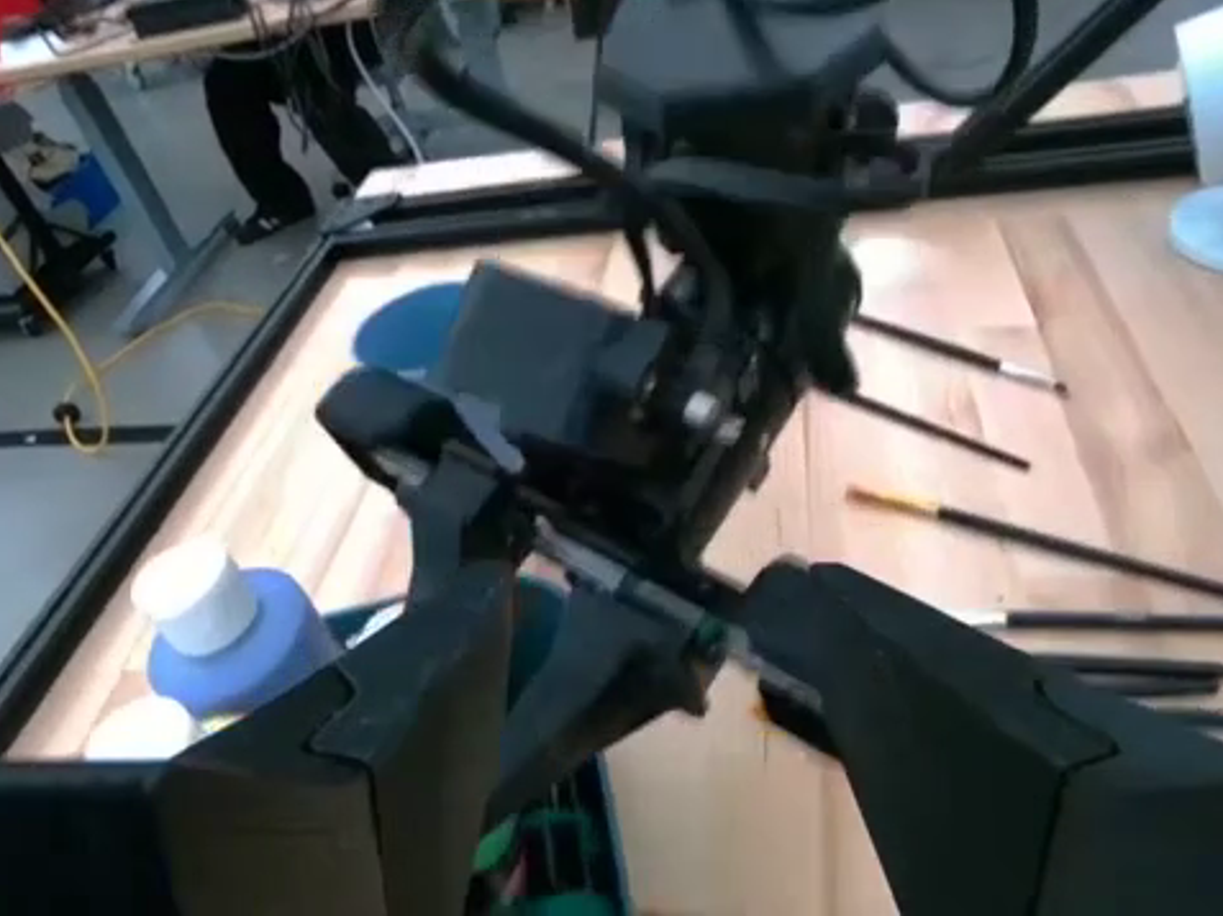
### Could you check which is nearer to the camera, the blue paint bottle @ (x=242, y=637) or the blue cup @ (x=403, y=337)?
blue paint bottle

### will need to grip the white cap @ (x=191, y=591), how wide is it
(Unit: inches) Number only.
1.1

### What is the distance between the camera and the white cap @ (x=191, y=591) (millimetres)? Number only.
225

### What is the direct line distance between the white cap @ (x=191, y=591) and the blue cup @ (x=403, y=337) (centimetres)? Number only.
23.9

